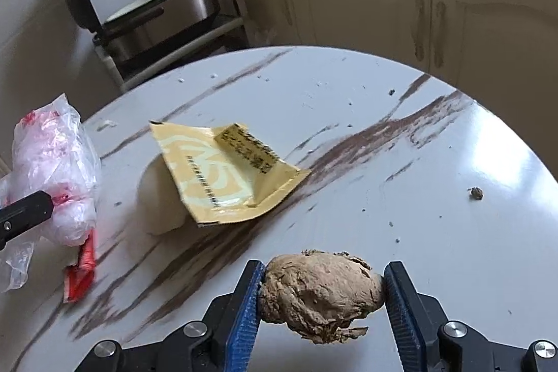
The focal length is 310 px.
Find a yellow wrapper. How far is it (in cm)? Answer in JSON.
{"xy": [223, 175], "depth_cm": 19.1}
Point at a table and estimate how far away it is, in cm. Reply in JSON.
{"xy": [503, 219], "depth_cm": 16.2}
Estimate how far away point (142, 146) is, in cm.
26.4
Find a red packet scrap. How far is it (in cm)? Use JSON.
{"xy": [80, 271], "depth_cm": 16.5}
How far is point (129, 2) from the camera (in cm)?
82.3
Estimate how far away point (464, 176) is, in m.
0.19
